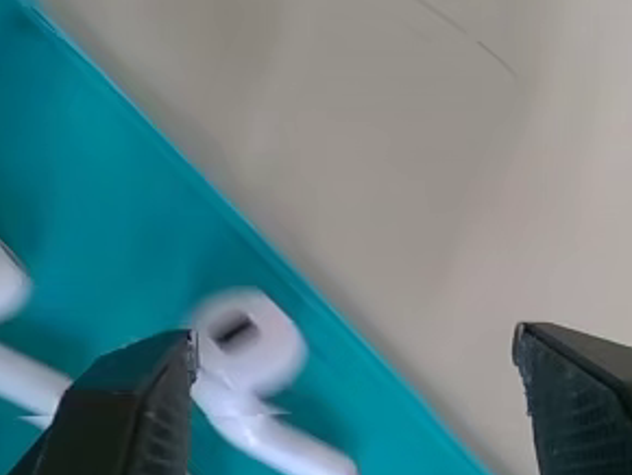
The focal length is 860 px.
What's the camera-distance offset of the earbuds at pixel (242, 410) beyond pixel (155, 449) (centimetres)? 5.3
